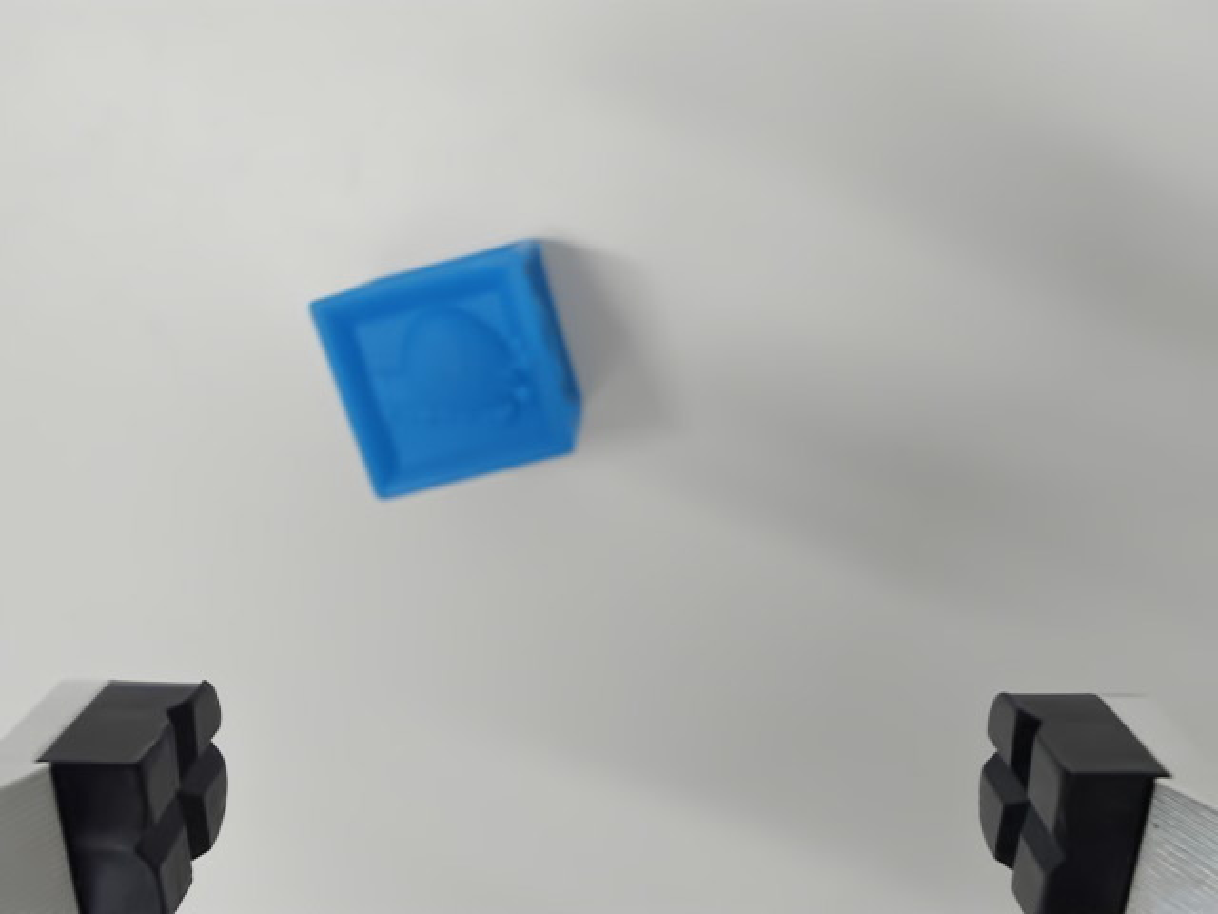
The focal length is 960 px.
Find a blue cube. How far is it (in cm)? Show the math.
Location: (446, 353)
Opposite edges: (423, 269), (478, 473)
Span in pixels = √((478 − 423)² + (473 − 269)²) = 211 px
Physical span ≈ 5.4 cm
Distance = focal length × physical span / span in pixels = 960 × 5.4 / 211 = 24.6 cm
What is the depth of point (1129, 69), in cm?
27.5
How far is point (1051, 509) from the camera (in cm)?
30.8
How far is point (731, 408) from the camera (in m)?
0.301
